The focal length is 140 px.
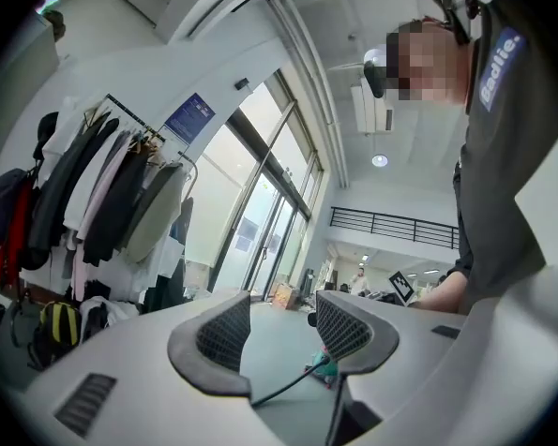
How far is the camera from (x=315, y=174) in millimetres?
4667

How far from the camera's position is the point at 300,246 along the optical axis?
13.970 ft

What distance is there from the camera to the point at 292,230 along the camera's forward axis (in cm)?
370.9

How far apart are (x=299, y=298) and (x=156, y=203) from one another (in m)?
4.340

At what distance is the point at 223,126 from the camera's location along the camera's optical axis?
1660 mm

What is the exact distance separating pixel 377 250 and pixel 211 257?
5266mm

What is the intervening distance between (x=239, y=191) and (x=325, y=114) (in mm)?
3171

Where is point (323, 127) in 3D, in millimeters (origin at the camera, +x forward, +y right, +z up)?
(3469, 1232, 2711)

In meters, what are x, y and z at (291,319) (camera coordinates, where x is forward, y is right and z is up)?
(2.455, 0.231, -1.920)

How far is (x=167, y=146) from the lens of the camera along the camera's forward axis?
779 mm

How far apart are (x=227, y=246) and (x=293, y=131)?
3033 mm

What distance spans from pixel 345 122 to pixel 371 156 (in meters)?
1.847

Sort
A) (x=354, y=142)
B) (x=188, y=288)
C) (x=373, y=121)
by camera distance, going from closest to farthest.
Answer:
(x=188, y=288), (x=373, y=121), (x=354, y=142)

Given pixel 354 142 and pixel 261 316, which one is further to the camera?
pixel 354 142

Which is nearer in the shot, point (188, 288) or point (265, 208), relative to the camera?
point (188, 288)

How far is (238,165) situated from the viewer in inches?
80.01

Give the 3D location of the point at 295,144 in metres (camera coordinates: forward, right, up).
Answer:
(3.332, 0.422, 2.007)

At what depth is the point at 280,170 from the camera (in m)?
2.735

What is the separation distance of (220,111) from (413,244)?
6.044 metres

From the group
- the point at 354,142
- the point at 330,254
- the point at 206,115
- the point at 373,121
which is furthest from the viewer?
the point at 330,254

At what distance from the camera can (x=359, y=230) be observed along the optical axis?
184.13 inches

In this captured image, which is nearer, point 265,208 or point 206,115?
point 206,115

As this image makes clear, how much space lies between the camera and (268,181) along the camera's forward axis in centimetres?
262.1
